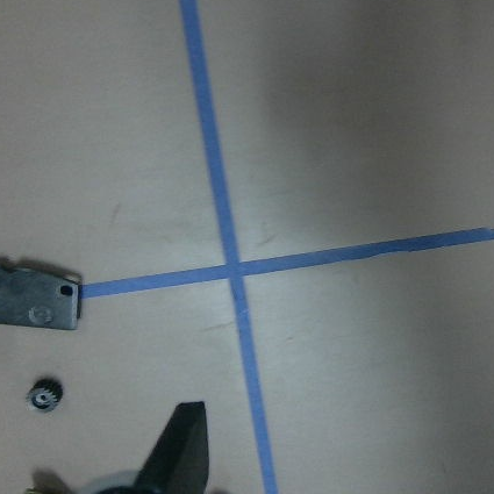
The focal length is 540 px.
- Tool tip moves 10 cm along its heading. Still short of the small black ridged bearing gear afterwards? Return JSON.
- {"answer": true}
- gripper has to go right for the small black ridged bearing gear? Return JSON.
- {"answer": false}
